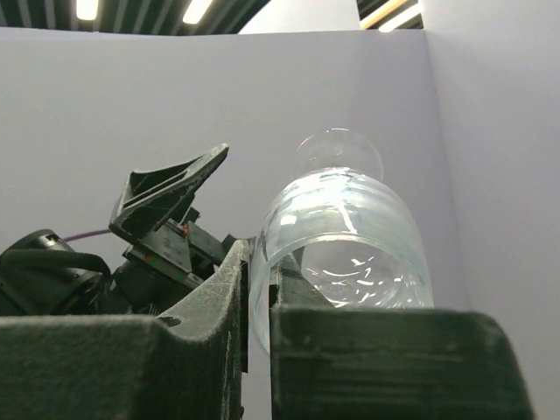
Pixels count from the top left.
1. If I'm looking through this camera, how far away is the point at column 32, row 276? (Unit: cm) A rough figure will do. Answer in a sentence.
The point at column 32, row 276 has a depth from the camera of 29 centimetres.
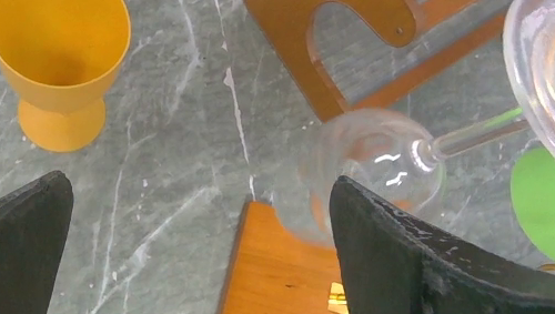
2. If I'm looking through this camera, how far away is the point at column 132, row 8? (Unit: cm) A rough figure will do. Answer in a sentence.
The point at column 132, row 8 has a depth from the camera of 45 centimetres.
